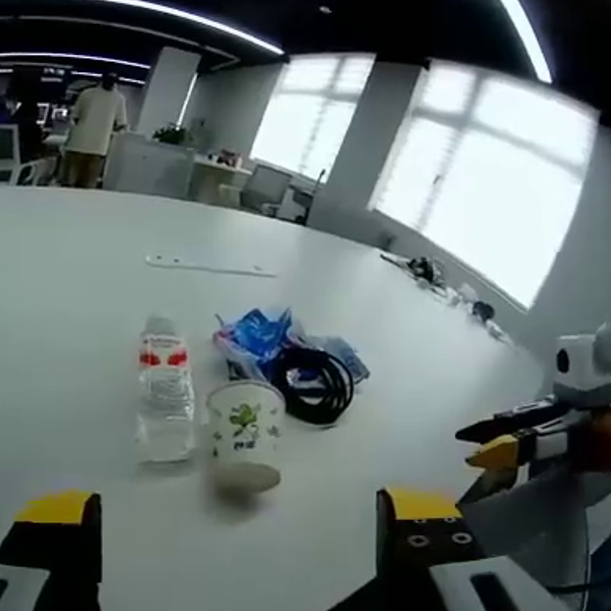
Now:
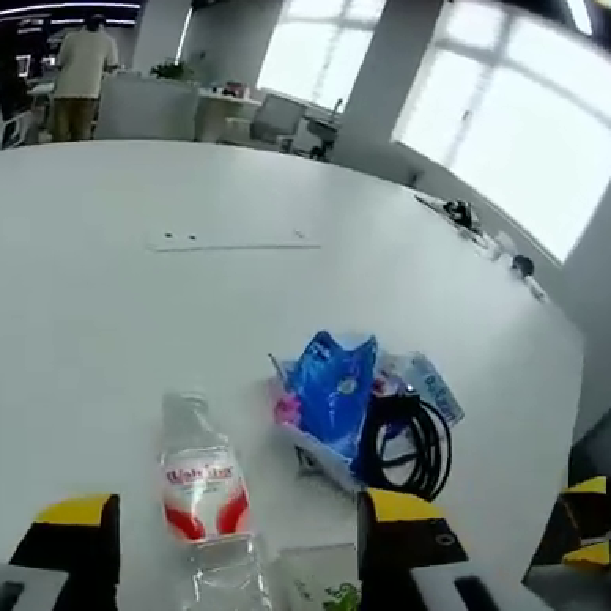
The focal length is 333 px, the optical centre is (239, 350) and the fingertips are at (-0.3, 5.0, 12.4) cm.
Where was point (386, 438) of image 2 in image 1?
[299, 377]
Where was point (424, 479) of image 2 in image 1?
[333, 404]
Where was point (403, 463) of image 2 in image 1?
[314, 397]
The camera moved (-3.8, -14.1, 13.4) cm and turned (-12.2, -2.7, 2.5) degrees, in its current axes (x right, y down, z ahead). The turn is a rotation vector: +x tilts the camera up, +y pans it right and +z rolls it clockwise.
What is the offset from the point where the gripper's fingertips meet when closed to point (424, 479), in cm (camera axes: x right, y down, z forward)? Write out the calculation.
Same point in image 1: (333, 404)
Lens distortion: too large to triangulate
Estimated depth ≈ 25.9 cm
Right of the camera ≈ 17.3 cm
Down from the camera ≈ 12.1 cm
Offset = (right, down, depth) - fingertips = (17.3, 12.1, 25.9) - (-0.3, 5.0, 12.4) = (17.6, 7.1, 13.5) cm
Would closing now pinch that exact spot? no
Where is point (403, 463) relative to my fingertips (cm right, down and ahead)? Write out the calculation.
Same point in image 1: (314, 397)
Lens distortion: too large to triangulate
Estimated depth ≈ 27.7 cm
Right of the camera ≈ 15.7 cm
Down from the camera ≈ 10.8 cm
Offset = (right, down, depth) - fingertips = (15.7, 10.8, 27.7) - (-0.3, 5.0, 12.4) = (16.0, 5.8, 15.3) cm
Would closing now pinch that exact spot? no
